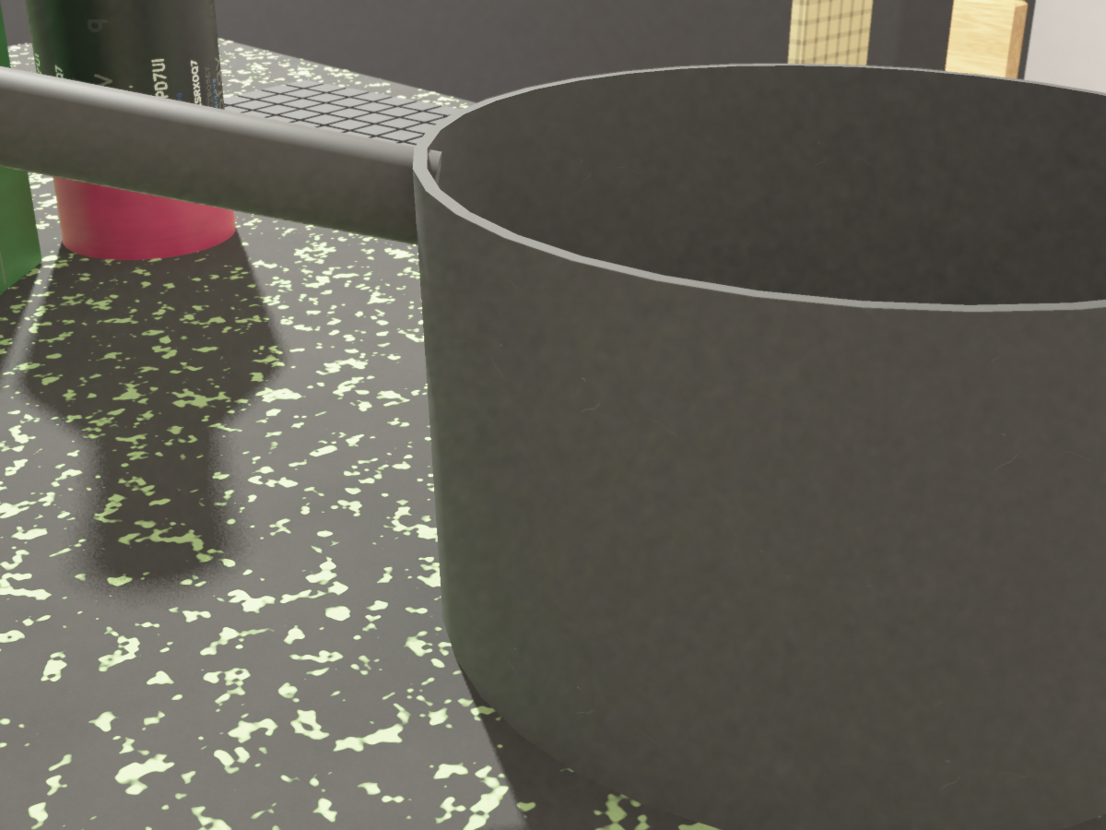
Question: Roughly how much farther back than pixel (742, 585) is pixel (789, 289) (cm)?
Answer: 17.4 centimetres

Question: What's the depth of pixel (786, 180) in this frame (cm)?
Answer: 41.2 centimetres

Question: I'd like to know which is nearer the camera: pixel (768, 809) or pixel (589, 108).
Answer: pixel (768, 809)

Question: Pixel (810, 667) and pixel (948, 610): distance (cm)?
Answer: 2.7 centimetres

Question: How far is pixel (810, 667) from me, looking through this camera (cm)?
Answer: 25.5 centimetres

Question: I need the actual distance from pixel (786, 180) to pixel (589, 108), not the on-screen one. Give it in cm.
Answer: 6.8 centimetres

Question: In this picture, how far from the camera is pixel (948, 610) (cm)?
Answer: 24.7 centimetres

